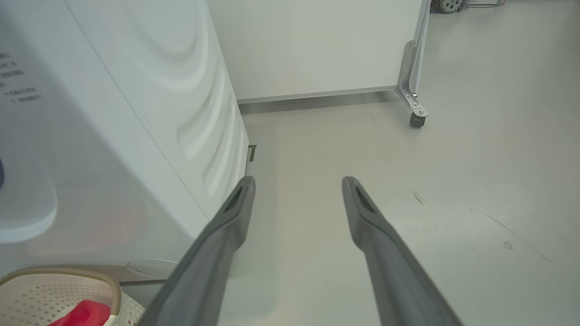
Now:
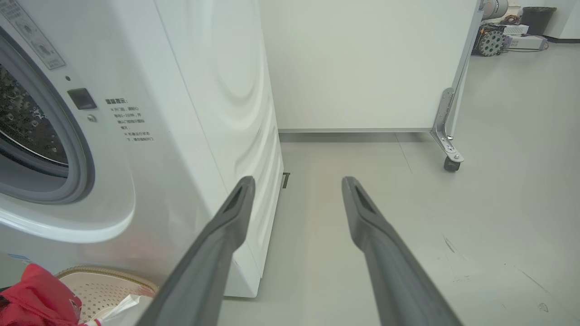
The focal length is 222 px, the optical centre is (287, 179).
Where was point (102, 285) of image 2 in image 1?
[54, 285]
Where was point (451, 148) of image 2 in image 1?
[416, 104]
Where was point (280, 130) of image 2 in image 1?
[240, 101]
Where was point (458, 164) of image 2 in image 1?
[423, 118]
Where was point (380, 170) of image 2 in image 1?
[348, 133]
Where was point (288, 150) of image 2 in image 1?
[253, 122]
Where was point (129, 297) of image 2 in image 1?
[89, 294]
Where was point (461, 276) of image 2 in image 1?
[430, 227]
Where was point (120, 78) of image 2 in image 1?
out of view
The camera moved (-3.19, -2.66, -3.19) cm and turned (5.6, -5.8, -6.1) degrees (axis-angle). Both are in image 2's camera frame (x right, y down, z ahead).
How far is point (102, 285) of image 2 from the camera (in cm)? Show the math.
In image 1: (54, 285)
Lens distortion: too large to triangulate
Depth by eye: about 44.8 cm
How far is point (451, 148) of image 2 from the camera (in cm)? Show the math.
In image 1: (416, 104)
Lens distortion: small
With the camera's turn undone = (416, 104) rotated by (-5.6, 5.8, 6.1) degrees = (451, 139)
Shift in y = 139 - 148 = -9 px, too small to triangulate
Depth by eye: about 75.1 cm
